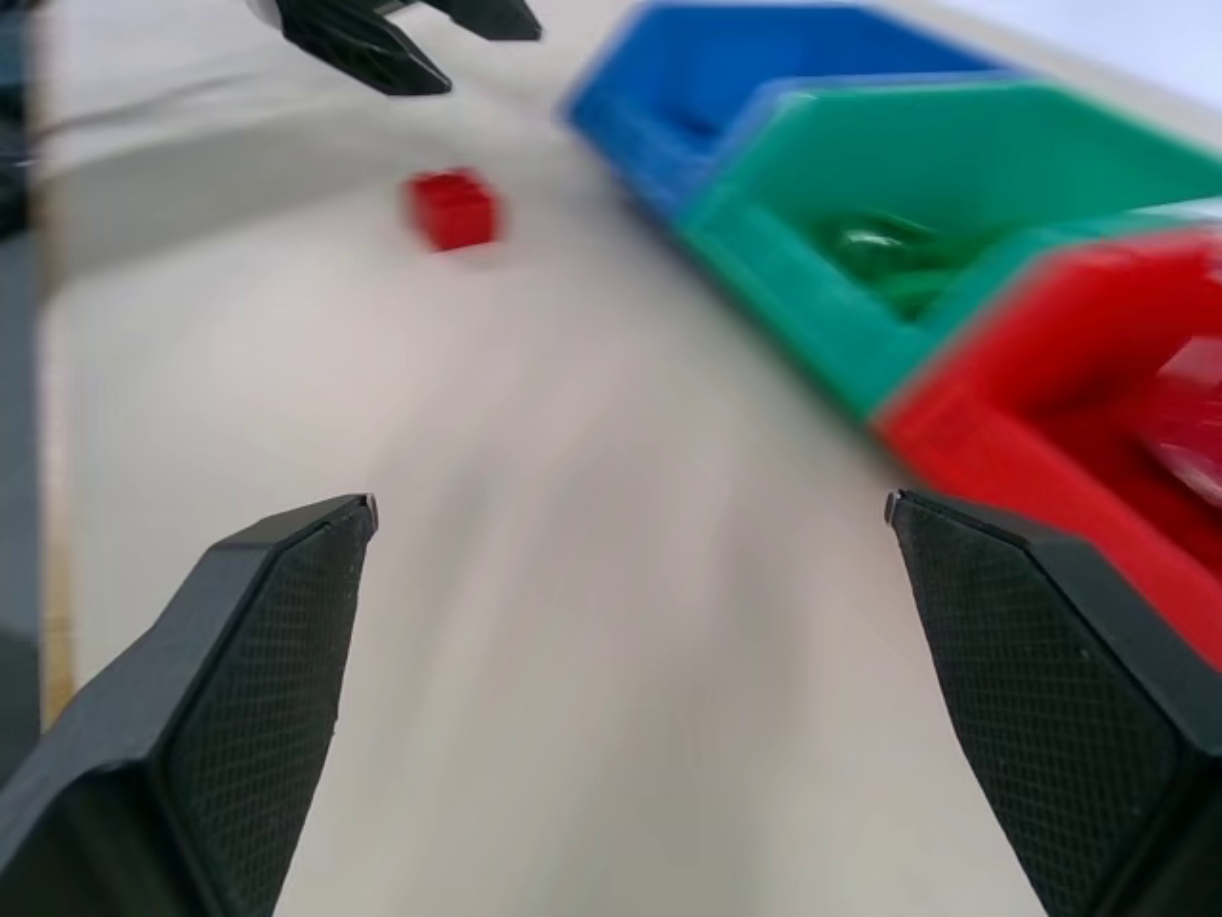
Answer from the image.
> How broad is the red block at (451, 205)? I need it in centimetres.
Roughly 3.6 cm
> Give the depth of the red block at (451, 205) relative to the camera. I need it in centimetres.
Roughly 30.5 cm
